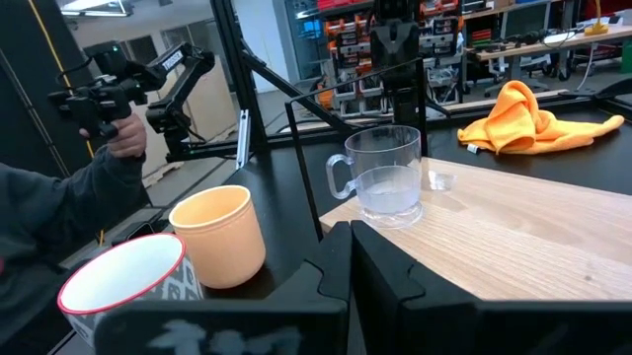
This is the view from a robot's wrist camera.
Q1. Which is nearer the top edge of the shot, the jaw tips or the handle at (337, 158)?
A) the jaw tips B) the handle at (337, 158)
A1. B) the handle at (337, 158)

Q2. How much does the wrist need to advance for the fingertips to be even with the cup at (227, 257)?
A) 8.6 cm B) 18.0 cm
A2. B) 18.0 cm

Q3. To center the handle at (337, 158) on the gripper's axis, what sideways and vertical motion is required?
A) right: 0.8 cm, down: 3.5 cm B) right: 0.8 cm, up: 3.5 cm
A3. A) right: 0.8 cm, down: 3.5 cm

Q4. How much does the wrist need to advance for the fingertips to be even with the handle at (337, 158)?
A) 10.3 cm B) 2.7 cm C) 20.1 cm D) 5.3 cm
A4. C) 20.1 cm

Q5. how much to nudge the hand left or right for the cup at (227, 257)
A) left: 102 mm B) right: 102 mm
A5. A) left: 102 mm

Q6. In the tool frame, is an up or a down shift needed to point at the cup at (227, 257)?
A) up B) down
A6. B) down

